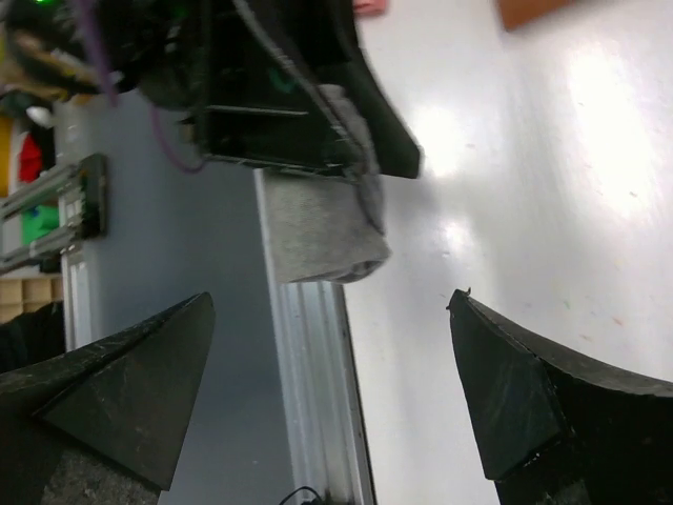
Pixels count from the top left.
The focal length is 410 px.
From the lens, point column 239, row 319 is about 54.0 centimeters away.
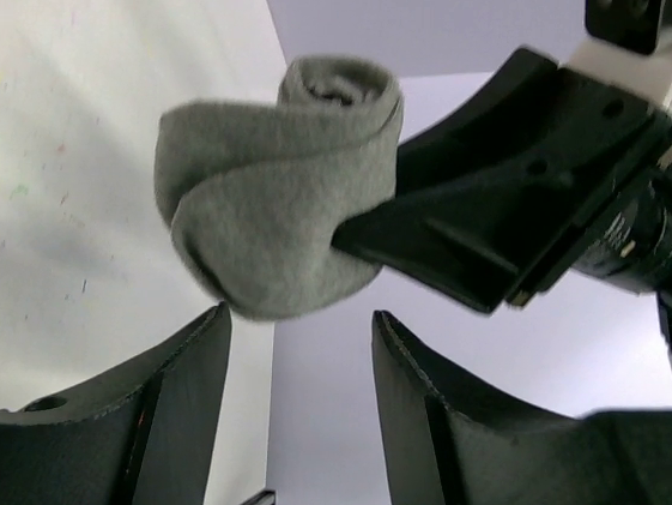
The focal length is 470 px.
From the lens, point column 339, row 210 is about 16.6 centimeters away.
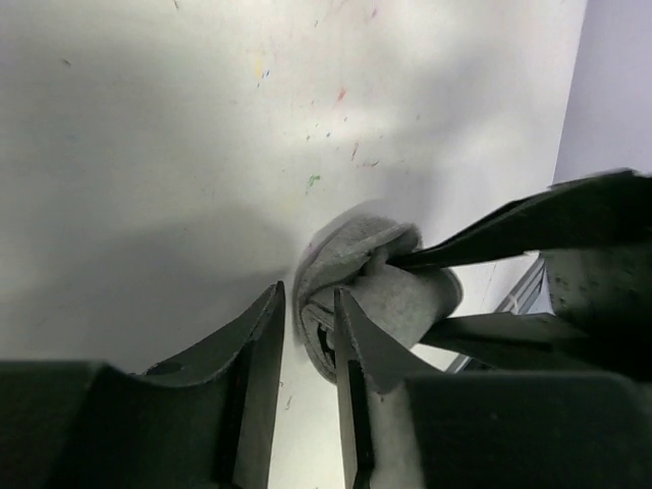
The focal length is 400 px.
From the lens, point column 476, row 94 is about 28.4 centimeters away.
